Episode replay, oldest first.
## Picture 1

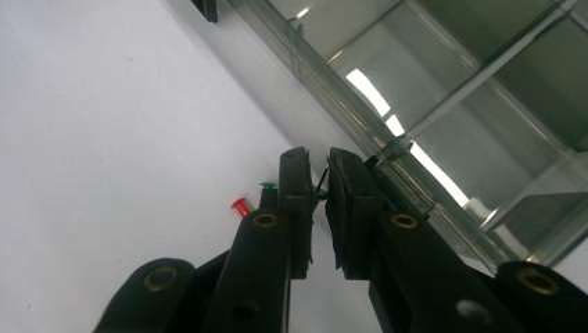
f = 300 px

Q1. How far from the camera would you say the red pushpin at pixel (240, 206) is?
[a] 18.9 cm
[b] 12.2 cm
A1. [b] 12.2 cm

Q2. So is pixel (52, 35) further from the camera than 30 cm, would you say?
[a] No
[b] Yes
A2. [a] No

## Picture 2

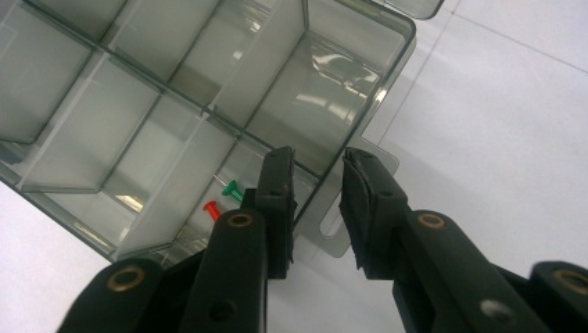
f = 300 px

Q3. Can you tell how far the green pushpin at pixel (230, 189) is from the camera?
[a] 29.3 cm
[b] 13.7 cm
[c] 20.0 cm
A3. [b] 13.7 cm

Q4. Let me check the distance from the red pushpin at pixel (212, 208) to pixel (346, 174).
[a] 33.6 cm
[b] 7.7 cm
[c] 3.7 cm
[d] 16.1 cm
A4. [b] 7.7 cm

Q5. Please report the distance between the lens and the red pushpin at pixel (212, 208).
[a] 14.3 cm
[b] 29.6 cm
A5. [a] 14.3 cm

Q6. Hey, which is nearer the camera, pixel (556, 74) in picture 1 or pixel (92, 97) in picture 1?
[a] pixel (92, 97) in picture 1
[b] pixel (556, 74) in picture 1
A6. [b] pixel (556, 74) in picture 1

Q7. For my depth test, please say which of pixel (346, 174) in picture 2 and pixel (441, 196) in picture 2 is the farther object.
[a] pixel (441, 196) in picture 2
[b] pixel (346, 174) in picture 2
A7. [a] pixel (441, 196) in picture 2

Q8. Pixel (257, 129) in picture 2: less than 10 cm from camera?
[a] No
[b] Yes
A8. [a] No

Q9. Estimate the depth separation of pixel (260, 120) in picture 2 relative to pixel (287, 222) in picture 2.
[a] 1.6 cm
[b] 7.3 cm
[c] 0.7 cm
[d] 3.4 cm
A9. [b] 7.3 cm

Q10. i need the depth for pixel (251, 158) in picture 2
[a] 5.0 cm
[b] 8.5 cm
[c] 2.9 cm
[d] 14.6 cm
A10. [d] 14.6 cm

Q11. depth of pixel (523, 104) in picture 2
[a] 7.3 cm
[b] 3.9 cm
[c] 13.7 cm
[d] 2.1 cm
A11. [c] 13.7 cm

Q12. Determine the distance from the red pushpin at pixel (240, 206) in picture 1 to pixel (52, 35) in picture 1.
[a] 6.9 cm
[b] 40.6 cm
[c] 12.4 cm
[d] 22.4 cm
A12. [c] 12.4 cm

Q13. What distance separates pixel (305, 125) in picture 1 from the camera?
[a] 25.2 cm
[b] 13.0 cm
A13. [b] 13.0 cm

